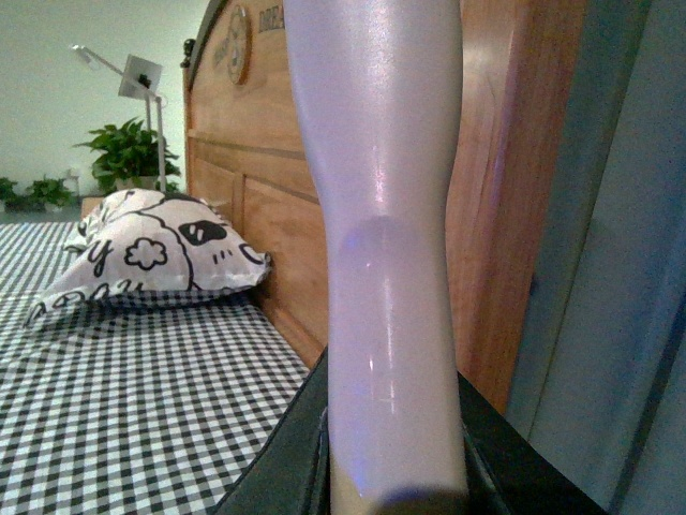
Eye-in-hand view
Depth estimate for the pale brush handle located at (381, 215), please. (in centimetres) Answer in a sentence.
In this image, the depth of the pale brush handle located at (381, 215) is roughly 7.9 centimetres.
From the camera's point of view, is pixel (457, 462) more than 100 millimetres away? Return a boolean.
False
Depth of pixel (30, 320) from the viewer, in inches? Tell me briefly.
The distance from the camera to pixel (30, 320) is 28.1 inches.
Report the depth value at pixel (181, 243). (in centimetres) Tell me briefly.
The camera is separated from pixel (181, 243) by 78.7 centimetres.
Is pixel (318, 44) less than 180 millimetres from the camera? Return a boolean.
True
